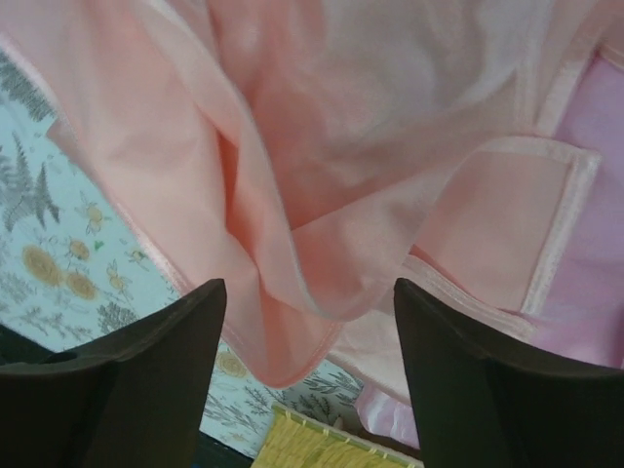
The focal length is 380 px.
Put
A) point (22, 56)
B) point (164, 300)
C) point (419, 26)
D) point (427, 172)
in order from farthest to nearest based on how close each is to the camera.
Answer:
point (164, 300), point (22, 56), point (427, 172), point (419, 26)

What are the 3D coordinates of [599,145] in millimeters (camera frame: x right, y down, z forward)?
(117, -38, 154)

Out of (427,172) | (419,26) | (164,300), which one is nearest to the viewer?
(419,26)

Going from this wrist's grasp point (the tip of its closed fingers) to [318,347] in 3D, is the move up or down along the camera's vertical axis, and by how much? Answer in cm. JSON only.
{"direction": "down", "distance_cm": 3.8}

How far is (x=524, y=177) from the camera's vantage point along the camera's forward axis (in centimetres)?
16.6

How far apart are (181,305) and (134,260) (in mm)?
205

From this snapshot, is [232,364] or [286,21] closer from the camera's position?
[286,21]

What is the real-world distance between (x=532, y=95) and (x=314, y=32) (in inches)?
3.72

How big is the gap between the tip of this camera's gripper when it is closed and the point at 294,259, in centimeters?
2.6

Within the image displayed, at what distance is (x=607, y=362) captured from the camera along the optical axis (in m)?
0.202

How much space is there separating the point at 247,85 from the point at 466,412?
0.553ft

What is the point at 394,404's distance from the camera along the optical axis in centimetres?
24.5

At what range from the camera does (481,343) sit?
0.083 metres

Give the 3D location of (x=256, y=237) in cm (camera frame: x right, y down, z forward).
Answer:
(-2.9, 0.0, 19.9)

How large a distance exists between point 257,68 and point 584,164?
15.0 centimetres

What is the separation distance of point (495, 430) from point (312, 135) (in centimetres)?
15.7

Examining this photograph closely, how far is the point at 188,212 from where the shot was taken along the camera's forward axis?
19.1 centimetres

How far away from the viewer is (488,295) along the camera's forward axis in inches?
7.38

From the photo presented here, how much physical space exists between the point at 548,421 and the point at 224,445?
0.384 m

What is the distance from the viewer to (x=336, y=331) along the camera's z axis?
0.655ft

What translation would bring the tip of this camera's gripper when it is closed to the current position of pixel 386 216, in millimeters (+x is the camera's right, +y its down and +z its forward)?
(36, -29, 32)

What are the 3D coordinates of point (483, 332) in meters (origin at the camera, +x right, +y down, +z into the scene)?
(0.041, 0.022, 0.091)

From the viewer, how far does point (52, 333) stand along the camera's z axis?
375mm

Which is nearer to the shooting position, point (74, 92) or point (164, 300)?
point (74, 92)

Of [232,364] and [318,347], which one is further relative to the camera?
[232,364]

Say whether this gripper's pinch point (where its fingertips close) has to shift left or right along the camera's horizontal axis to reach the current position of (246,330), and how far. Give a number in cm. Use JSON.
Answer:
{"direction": "left", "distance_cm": 3.2}

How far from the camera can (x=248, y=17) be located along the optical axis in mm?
171
